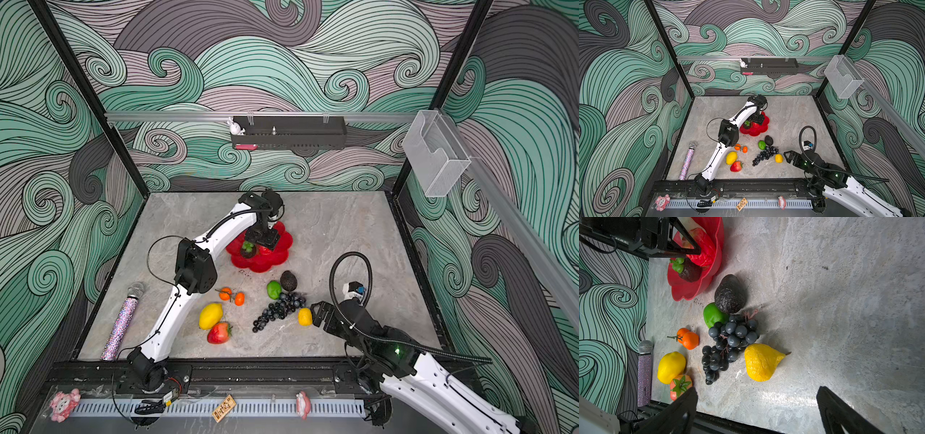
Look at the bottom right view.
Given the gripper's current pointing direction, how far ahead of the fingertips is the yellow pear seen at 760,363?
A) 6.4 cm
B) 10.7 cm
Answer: A)
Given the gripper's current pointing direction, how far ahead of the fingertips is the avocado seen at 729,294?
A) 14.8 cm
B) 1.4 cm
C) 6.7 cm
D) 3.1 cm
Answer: A)
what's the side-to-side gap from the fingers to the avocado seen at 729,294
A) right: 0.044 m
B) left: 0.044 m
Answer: B)
